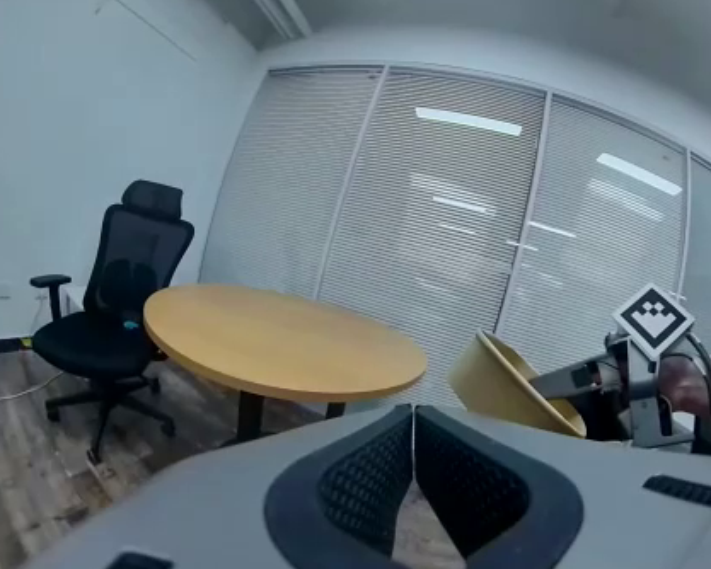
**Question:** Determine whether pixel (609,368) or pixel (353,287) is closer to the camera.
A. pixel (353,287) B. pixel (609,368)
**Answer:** B

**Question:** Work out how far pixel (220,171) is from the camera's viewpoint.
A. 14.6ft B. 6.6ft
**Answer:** B

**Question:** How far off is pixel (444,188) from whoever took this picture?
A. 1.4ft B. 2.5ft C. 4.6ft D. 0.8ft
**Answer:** C

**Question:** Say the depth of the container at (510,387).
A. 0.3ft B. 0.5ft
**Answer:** B

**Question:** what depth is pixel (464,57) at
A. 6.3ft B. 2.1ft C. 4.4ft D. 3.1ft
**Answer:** C

